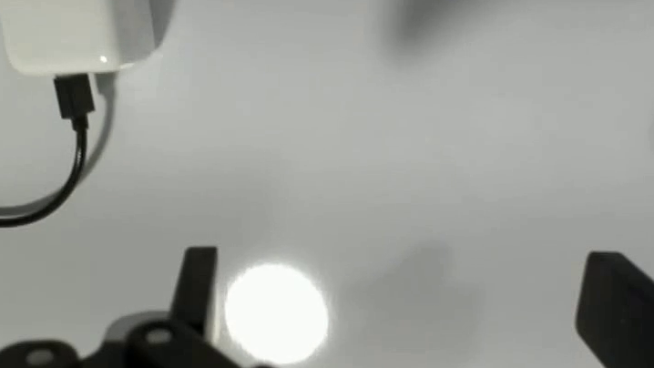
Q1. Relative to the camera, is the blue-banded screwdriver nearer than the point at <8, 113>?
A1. I can't find the blue-banded screwdriver in this picture.

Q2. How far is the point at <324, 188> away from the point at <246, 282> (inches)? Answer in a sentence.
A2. The segment joining the point at <324, 188> and the point at <246, 282> has a length of 2.0 inches.

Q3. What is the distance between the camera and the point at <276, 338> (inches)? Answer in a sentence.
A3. In camera coordinates, the point at <276, 338> has a depth of 10.1 inches.

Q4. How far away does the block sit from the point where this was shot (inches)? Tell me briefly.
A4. The block is at a depth of 8.1 inches.

